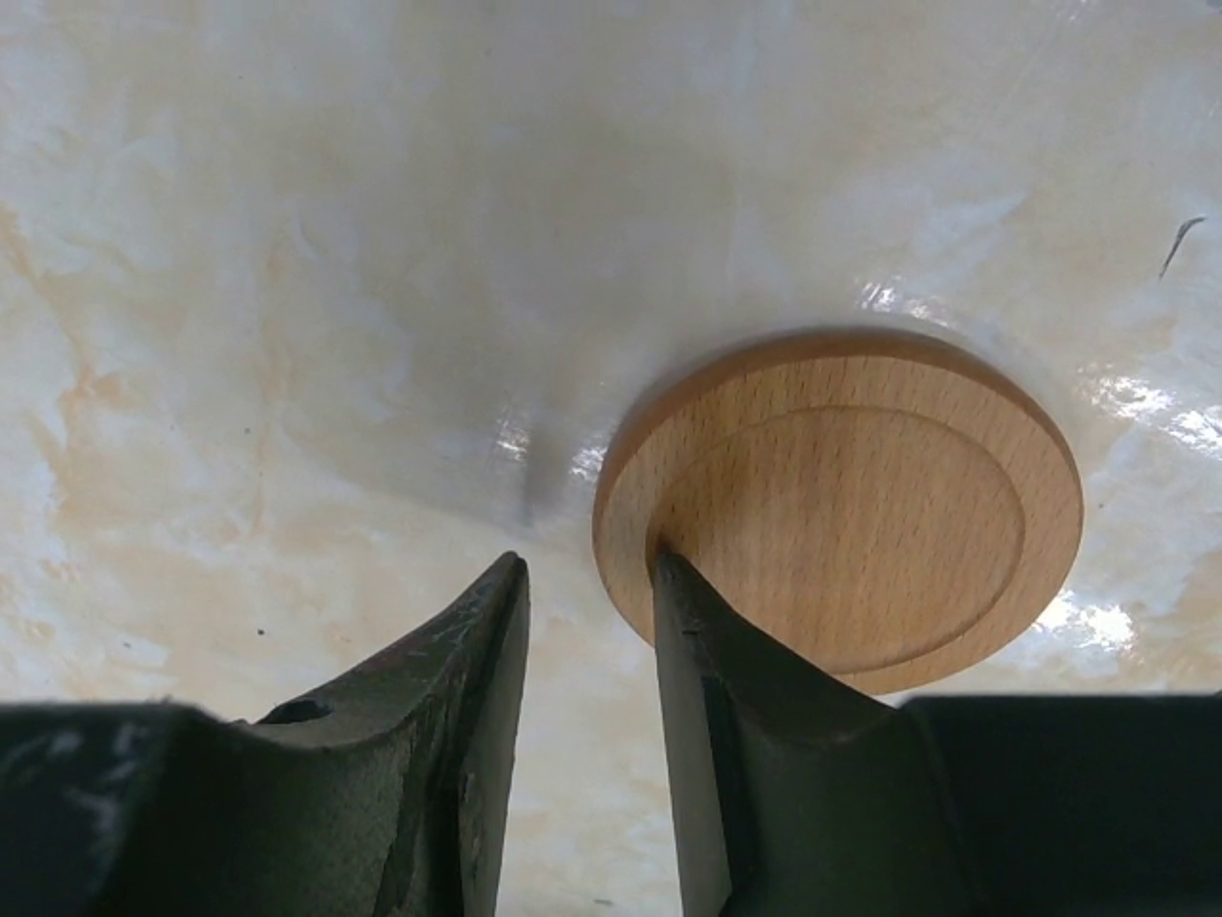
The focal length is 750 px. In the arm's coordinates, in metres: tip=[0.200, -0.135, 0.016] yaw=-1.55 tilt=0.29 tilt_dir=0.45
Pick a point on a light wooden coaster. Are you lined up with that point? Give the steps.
Light wooden coaster: at (850, 505)
Spot straight below the gripper: (592, 562)
Gap right in the image: about 0.046 m
Gap up in the image: about 0.020 m
Image right, in the arm's axes = (cos(yaw), sin(yaw)) = (cos(-1.55), sin(-1.55)) = (0.021, -1.000)
Image up, in the arm's axes = (-sin(yaw), cos(yaw)) = (1.000, 0.021)
Move = gap right * image right + gap up * image up = 0.046 * (0.021, -1.000) + 0.020 * (1.000, 0.021) = (0.021, -0.046) m
Goal = tip + move = (0.200, -0.135) + (0.021, -0.046) = (0.221, -0.181) m
Distance to move = sqrt(0.021^2 + (-0.046)^2) = 0.051 m
Lined up (within 0.02 m)? 0.051 >= 0.02, so no
